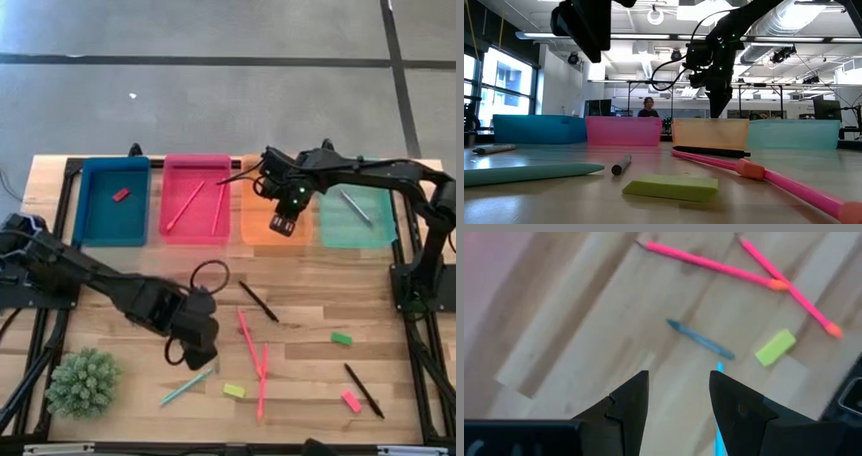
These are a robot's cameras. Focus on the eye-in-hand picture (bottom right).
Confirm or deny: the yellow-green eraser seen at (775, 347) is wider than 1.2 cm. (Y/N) Y
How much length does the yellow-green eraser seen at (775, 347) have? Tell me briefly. Somewhere around 5.2 cm.
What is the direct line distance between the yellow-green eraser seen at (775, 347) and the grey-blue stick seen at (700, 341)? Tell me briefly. approx 9.4 cm
